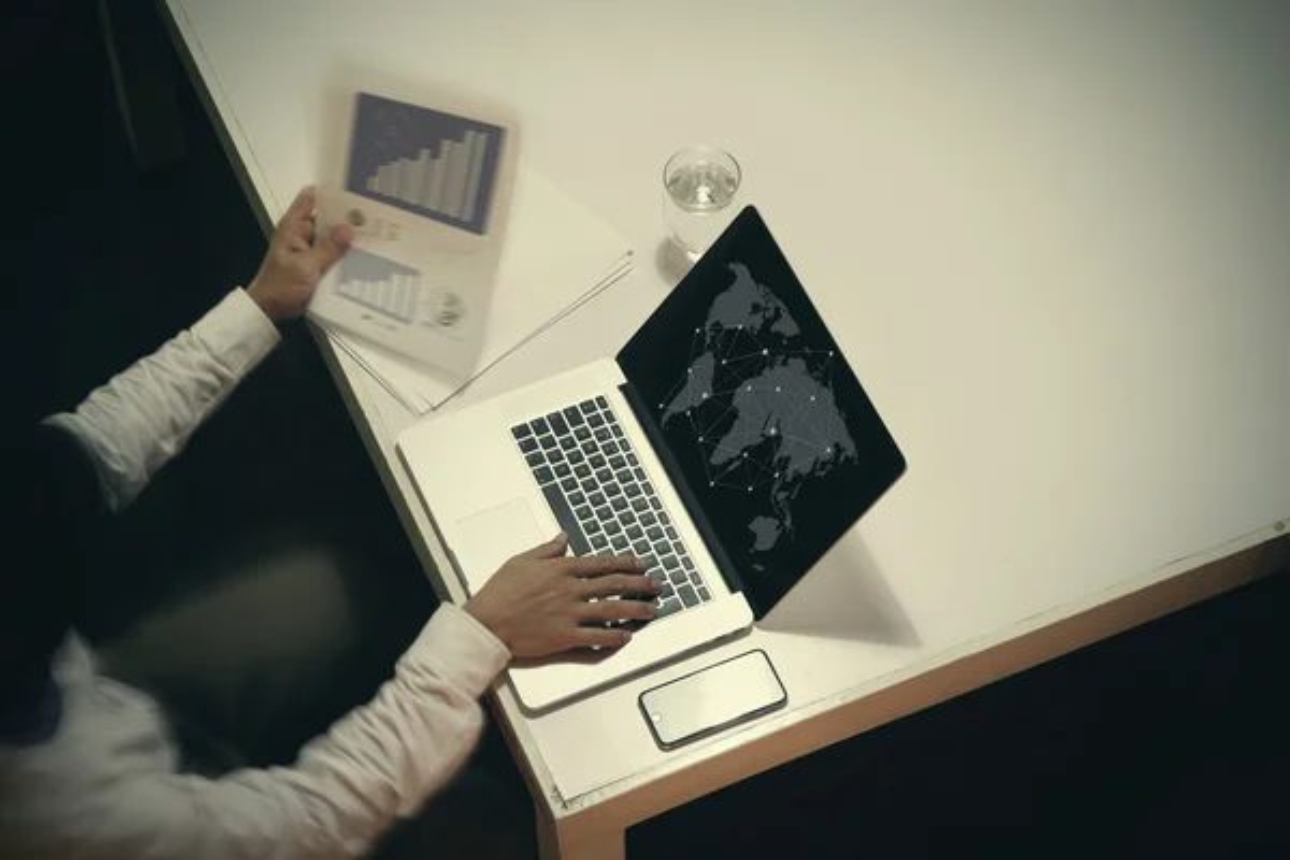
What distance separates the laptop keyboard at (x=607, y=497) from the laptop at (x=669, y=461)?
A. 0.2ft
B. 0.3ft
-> A
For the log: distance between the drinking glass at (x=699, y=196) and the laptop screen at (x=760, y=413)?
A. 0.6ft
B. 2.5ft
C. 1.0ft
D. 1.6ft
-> C
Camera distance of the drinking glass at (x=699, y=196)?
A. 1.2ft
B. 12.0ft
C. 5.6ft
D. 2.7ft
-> C
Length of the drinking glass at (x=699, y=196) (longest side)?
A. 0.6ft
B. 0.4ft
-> B
